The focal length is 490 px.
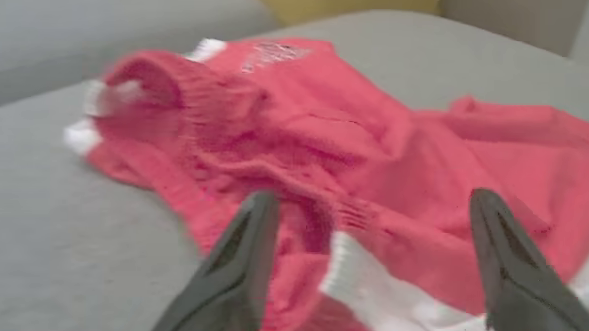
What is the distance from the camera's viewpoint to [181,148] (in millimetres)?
236

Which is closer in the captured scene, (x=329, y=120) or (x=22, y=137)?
(x=329, y=120)

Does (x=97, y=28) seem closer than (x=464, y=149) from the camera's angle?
No

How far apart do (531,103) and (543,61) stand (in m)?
0.11

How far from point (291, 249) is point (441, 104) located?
20.7cm

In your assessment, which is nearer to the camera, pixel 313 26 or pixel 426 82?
pixel 426 82

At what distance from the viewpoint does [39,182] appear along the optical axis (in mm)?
267

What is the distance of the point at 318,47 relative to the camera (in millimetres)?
323

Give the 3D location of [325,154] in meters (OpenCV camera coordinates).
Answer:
(0.015, -0.005, 0.222)

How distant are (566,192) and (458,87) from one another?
0.489 feet

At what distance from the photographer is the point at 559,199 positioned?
24.6 cm

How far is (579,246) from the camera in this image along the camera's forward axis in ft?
0.72

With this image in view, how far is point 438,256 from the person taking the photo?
0.17m

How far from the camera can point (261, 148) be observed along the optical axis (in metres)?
0.23

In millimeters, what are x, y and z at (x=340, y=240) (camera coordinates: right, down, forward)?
(15, 24, 159)

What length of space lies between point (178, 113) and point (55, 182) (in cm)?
7.7

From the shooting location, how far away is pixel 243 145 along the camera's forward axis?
0.23 metres

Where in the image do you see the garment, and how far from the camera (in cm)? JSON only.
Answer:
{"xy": [431, 154], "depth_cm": 23.2}
